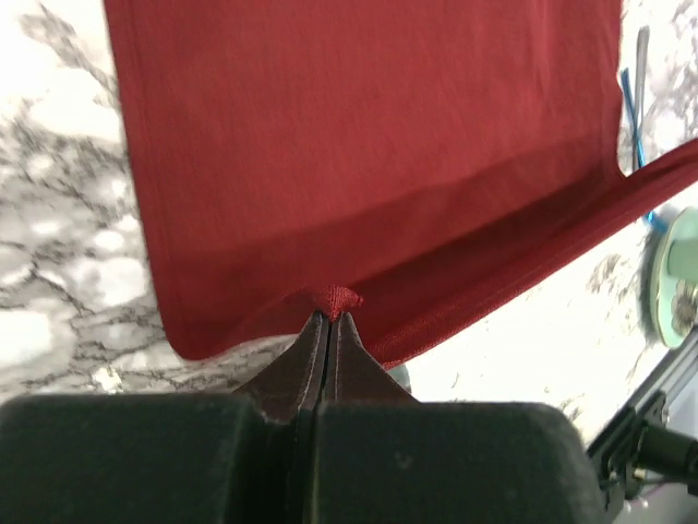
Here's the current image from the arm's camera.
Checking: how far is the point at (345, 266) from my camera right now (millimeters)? 251mm
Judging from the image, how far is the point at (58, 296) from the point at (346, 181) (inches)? 5.9in
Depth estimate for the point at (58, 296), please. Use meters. 0.172m
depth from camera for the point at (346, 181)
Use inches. 9.7in
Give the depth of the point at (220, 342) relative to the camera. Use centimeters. 21.2cm
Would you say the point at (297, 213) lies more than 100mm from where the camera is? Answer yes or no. yes
